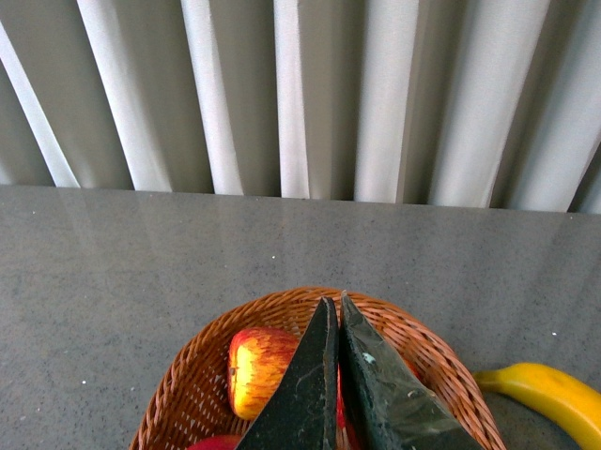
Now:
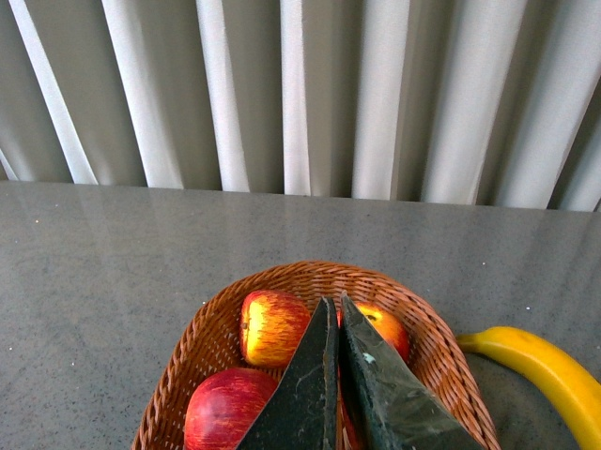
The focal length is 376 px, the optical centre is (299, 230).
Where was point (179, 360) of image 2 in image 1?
[153, 422]
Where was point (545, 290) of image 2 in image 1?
[572, 310]
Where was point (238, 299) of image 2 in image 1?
[225, 335]
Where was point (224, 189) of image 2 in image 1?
[216, 192]
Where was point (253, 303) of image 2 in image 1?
[241, 347]
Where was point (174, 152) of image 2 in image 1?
[160, 153]
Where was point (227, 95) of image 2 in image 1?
[216, 90]
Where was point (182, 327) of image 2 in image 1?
[165, 361]
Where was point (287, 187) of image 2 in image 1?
[284, 189]
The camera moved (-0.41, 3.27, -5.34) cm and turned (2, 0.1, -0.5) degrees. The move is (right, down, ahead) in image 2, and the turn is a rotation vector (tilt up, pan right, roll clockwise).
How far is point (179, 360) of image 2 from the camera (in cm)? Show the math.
Same point in image 1: (153, 422)
Lens distortion: small
With the camera's turn undone = (153, 422) rotated by (-2, -0.1, 0.5) degrees = (148, 438)
Disparity in y = 438 − 360 = 78 px
Pixels from centre = 438 − 230 = 208 px
Depth = (focal length × move down − pixels from centre × move ahead) ÷ disparity = (376 × 3.27 − 208 × (-5.34)) ÷ 78 = (1229.52 − (-1110.72)) ÷ 78 = 2340.24 ÷ 78 = 30.0 cm
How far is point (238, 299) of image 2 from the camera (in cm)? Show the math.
Same point in image 1: (225, 335)
Lens distortion: small
With the camera's turn undone = (225, 335) rotated by (-2, -0.1, 0.5) degrees = (223, 349)
Disparity in y = 349 − 299 = 50 px
Pixels from centre = 349 − 230 = 119 px
Depth = (focal length × move down − pixels from centre × move ahead) ÷ disparity = (376 × 3.27 − 119 × (-5.34)) ÷ 50 = (1229.52 − (-635.46)) ÷ 50 = 1864.98 ÷ 50 = 37.3 cm
